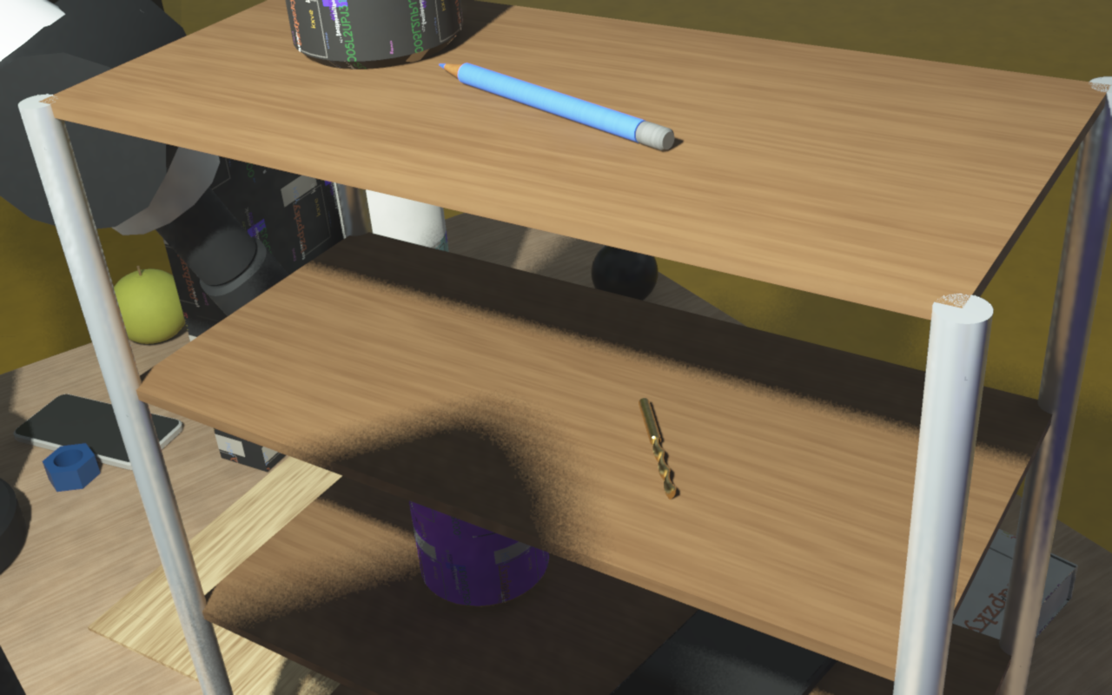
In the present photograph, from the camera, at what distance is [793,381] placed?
2.016ft

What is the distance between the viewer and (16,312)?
2915mm

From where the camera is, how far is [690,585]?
503mm

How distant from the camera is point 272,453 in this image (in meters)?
1.10

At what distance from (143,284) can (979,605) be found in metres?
0.82

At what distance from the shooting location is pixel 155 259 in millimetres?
3085

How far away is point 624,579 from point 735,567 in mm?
44

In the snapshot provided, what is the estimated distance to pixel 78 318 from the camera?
2.87 m

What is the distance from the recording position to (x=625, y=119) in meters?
0.49

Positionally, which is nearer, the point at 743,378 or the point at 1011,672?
the point at 743,378

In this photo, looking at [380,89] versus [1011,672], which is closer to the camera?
[380,89]

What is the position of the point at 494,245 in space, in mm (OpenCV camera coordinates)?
(-67, -112, 1422)

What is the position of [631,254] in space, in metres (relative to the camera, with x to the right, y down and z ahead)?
(0.073, -0.090, 1.254)

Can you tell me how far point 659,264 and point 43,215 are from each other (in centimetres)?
221.1

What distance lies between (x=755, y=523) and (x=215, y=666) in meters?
0.38

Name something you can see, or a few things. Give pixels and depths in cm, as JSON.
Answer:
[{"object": "ball", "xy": [624, 272], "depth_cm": 125.0}, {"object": "pen", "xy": [565, 106], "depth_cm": 50.6}]

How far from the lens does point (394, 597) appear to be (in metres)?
0.73

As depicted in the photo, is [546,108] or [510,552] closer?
[546,108]
